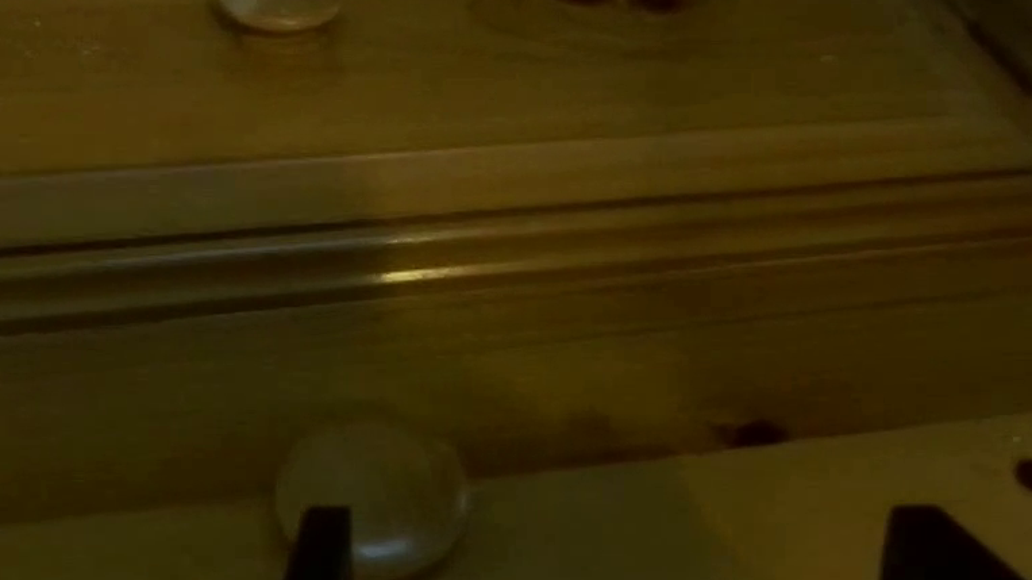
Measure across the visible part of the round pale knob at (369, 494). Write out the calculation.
Physical size ~ 4.6 cm
Edge pixels: (293, 447), (456, 547)
Apparent size = sqrt((456 - 293)**2 + (547 - 447)**2) = 191 px
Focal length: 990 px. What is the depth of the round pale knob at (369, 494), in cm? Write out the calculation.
Distance = focal length * physical size / apparent size = 990 * 4.6 / 191 = 23.8 cm
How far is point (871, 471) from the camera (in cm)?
25.9
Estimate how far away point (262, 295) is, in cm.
28.8
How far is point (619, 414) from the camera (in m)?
0.268
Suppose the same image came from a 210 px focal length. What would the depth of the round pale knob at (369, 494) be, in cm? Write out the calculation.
Distance = focal length * physical size / apparent size = 210 * 4.6 / 191 = 5.1 cm
